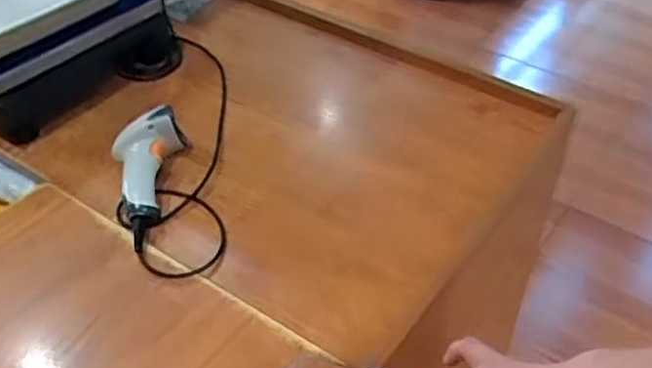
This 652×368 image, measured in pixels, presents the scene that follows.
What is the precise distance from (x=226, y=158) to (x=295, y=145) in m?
0.09

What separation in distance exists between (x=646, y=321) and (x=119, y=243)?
51.17 inches

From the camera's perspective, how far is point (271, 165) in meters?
0.85

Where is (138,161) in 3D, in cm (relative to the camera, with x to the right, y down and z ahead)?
(-21.7, -2.6, 79.4)

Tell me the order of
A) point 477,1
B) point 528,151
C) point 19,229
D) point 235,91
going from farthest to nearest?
point 477,1 → point 235,91 → point 528,151 → point 19,229

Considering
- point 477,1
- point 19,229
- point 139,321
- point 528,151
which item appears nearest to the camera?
point 139,321

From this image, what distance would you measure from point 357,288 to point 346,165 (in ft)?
0.66

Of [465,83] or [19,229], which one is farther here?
[465,83]

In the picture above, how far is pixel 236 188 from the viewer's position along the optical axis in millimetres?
820

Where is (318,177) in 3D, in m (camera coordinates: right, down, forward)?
(-0.009, -0.008, 0.841)

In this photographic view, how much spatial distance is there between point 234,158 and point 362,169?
0.535 feet

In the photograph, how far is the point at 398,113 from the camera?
924 millimetres

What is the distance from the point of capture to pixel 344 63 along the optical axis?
100.3 centimetres

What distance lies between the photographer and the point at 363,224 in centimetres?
77.8

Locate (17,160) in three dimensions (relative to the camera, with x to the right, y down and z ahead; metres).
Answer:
(-0.399, -0.029, 0.897)

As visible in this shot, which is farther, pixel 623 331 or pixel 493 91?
pixel 623 331

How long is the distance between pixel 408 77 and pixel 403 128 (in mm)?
103

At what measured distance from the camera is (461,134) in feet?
2.89

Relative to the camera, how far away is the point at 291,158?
86.1 cm

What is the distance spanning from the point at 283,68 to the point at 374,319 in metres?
0.50

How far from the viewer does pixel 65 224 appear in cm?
79.5

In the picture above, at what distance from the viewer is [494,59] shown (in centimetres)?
250.3

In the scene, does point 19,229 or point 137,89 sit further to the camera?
point 137,89
